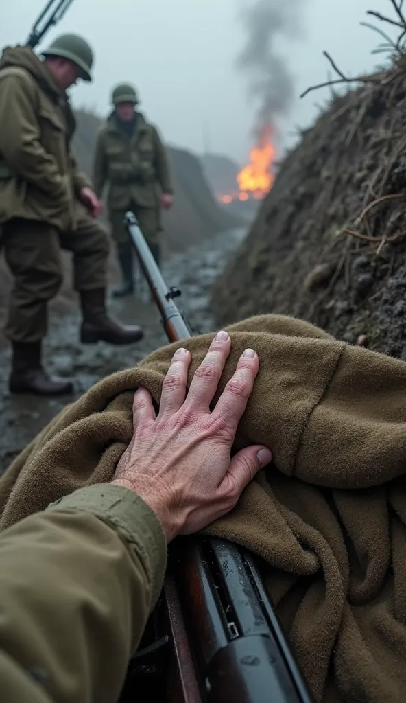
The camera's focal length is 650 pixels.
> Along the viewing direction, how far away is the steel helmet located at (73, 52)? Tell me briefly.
10.6 ft from the camera.
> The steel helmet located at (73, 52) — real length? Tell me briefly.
Around 0.7 ft, longest side.
